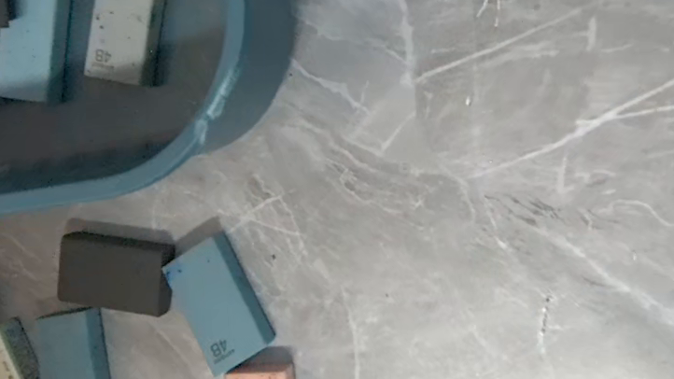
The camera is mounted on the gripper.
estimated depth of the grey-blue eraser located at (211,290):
0.24 m
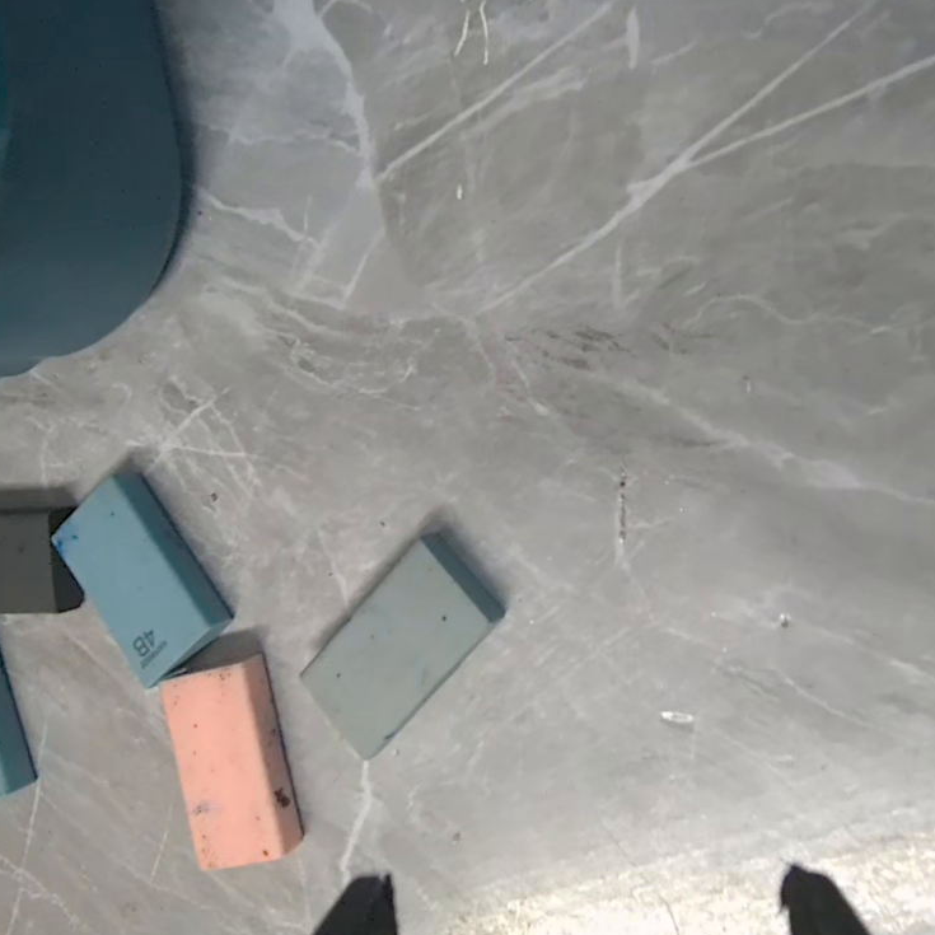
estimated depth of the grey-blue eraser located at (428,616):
0.19 m
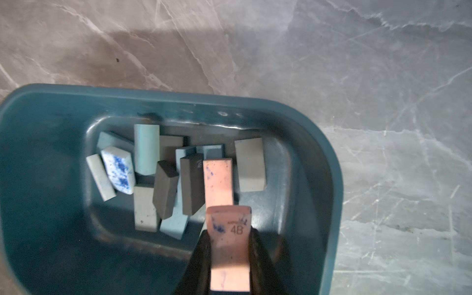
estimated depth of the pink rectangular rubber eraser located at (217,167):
0.14 m
